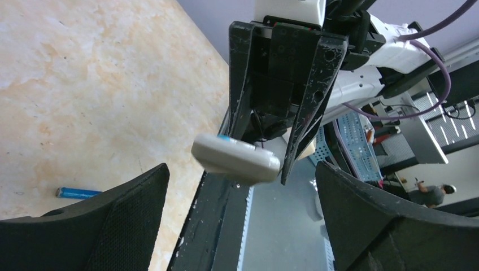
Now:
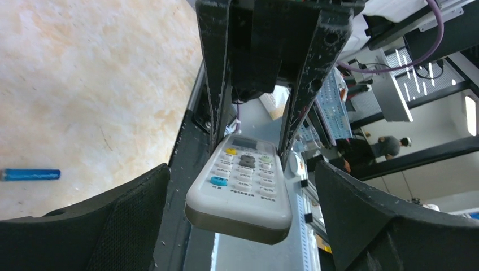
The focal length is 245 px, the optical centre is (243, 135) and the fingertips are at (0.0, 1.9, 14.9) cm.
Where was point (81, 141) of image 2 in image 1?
[121, 169]
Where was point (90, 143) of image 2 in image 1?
[128, 171]
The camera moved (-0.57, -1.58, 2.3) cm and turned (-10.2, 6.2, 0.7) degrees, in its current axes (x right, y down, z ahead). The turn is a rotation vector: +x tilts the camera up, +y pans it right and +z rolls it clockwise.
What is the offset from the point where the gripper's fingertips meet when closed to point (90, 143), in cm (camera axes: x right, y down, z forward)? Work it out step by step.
Match in image 1: (128, 171)
Lens distortion: small
With the camera's turn undone = (128, 171) rotated by (10.2, -6.2, -0.7) degrees = (95, 130)
Parallax in y = 130 - 143 = -13 px
Pixels from centre = 130 - 135 = -5 px
Depth = (focal length * move down - pixels from centre * move ahead) / parallax = (245 * (-1.58) - (-5) * 2.3) / (-13) = (-387.1 - (-11.5)) / (-13) = -375.6 / (-13) = 28.9 cm
Right of the camera: about -18.2 cm
Down from the camera: about 1.0 cm
Offset = (right, down, depth) - fingertips = (-18.2, 1.0, 28.9) - (0.0, 1.9, 14.9) = (-18.2, -0.9, 14.0) cm
If I closed now, would that point be between the fingertips? no
